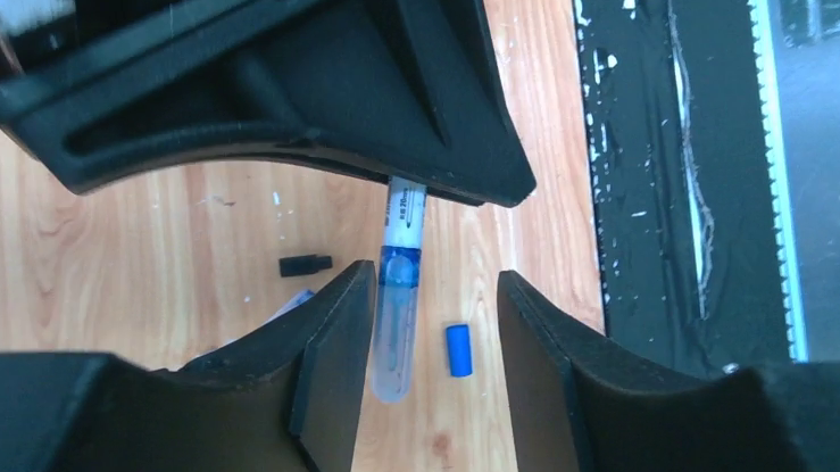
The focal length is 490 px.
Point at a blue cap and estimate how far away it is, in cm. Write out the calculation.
Pixel: (458, 333)
Endpoints: (456, 324), (461, 376)
Size in the image = √((461 − 456)² + (376 − 324)²) = 52 px
Physical size ≈ 3.3 cm
Depth = focal length × physical size ÷ size in the image = 490 × 3.3 ÷ 52 = 31.1 cm
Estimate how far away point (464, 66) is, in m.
0.14
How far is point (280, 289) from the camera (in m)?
0.33
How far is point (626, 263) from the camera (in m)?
0.33
